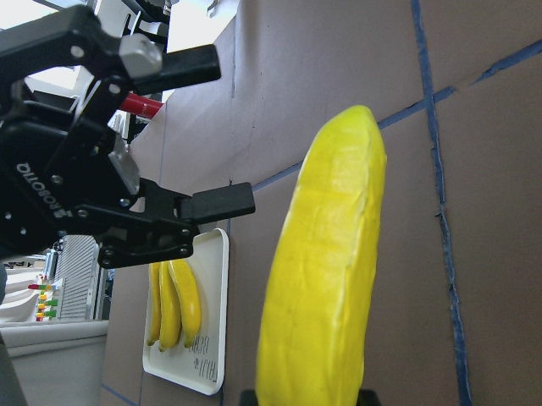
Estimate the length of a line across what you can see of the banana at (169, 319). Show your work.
True size ≈ 13.6 cm
Edge pixels: (169, 348), (170, 277)
Apparent size = √((170 − 169)² + (348 − 277)²) = 71 px
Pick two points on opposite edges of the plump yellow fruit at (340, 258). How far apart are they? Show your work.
True size ≈ 3.1 cm
Edge pixels: (276, 251), (375, 263)
Apparent size = √((375 − 276)² + (263 − 251)²) = 100 px
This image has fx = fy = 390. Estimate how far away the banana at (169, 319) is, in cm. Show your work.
Depth = focal length × true size ÷ apparent size = 390 × 13.6 ÷ 71 = 74.7 cm
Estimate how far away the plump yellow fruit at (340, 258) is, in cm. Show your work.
Depth = focal length × true size ÷ apparent size = 390 × 3.1 ÷ 100 = 12.1 cm
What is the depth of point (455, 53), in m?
0.359
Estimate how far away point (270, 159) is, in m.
0.597
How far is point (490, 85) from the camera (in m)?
0.325
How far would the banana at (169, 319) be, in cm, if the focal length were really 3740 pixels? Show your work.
Depth = focal length × true size ÷ apparent size = 3740 × 13.6 ÷ 71 = 716.4 cm
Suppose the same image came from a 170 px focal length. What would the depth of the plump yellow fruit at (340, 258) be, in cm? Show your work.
Depth = focal length × true size ÷ apparent size = 170 × 3.1 ÷ 100 = 5.3 cm
